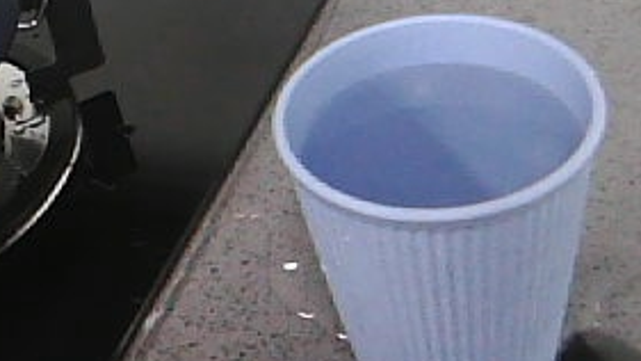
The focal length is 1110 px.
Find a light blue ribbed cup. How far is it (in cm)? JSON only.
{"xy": [439, 138], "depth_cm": 33.5}
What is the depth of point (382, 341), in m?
0.312
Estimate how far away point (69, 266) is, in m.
0.423
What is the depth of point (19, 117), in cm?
48.8
